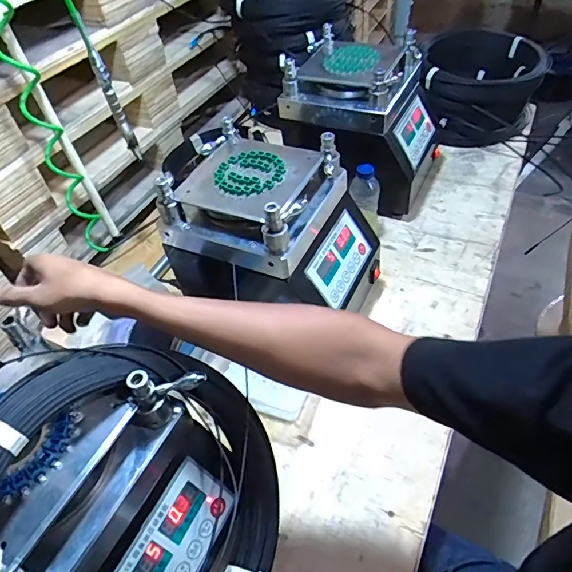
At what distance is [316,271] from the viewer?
0.663m

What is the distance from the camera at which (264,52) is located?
112.4 centimetres

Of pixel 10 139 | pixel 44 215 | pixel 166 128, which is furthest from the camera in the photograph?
pixel 166 128

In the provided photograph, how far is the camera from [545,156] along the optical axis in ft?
7.630

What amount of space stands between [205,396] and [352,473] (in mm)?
280

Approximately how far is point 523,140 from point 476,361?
0.984 meters

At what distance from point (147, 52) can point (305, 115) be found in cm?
40.7

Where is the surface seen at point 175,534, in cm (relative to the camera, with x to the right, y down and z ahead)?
(-11.1, 25.1, 46.1)

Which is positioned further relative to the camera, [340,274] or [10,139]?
[10,139]

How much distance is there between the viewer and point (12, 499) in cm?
37.7

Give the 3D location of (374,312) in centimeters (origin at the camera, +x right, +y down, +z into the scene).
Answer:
(16.3, 4.8, 83.7)

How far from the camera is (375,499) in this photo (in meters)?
0.609

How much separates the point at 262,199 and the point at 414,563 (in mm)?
497

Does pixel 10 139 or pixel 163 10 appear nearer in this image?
pixel 10 139

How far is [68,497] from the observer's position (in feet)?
1.262

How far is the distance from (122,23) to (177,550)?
3.395ft

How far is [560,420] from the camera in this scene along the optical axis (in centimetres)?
26.5

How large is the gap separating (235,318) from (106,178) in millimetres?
818

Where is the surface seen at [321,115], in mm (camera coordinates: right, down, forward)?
(80, -386, 1031)

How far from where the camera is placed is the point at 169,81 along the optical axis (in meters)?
1.132

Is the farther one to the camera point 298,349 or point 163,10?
point 163,10

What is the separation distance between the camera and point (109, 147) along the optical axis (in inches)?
40.99

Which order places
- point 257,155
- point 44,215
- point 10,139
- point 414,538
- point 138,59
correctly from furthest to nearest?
point 138,59 → point 44,215 → point 10,139 → point 257,155 → point 414,538
